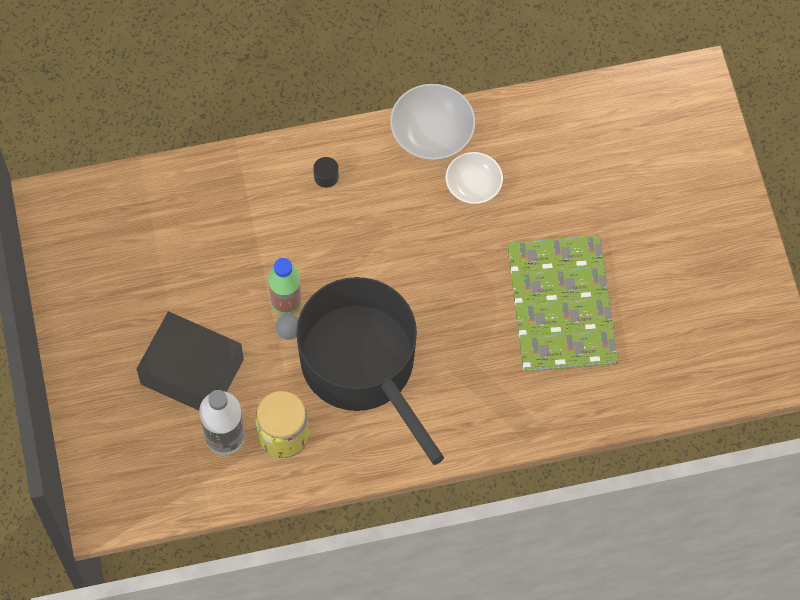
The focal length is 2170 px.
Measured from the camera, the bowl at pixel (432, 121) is 387 cm away.
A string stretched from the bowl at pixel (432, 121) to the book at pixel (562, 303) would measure 42 cm.
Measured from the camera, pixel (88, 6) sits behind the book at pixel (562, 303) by 95 cm.
